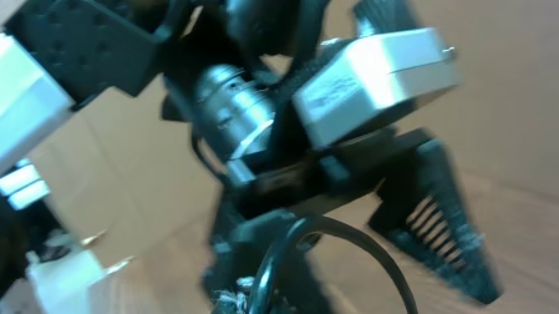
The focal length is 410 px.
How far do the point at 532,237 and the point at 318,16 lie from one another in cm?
61.5

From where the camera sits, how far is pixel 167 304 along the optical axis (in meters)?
0.80

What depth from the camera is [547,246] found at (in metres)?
0.62

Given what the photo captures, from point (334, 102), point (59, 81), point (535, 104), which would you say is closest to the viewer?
point (334, 102)

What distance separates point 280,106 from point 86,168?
834 millimetres

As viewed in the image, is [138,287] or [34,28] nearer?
[34,28]

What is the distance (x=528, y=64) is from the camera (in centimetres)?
62.9

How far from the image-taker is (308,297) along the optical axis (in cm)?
14.6

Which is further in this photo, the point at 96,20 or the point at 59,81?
the point at 59,81

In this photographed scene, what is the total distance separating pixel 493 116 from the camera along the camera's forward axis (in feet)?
2.38

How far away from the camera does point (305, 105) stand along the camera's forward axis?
0.17m

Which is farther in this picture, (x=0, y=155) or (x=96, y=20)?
(x=0, y=155)

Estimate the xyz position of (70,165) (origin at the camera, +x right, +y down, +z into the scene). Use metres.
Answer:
(-0.465, 0.018, 0.878)

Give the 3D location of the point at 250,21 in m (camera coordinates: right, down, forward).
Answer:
(-0.015, -0.069, 0.209)

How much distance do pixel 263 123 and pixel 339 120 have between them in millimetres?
57

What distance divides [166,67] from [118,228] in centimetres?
84.1

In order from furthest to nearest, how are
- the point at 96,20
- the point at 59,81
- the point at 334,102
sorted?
the point at 59,81, the point at 96,20, the point at 334,102

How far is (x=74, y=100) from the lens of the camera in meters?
0.23

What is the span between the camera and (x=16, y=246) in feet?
1.12

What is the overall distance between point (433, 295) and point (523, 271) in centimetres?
13.2

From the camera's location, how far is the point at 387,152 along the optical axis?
0.20m

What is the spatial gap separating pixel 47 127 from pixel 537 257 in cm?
66.3

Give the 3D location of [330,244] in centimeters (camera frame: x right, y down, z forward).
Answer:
(9.9, 17.3, 79.3)
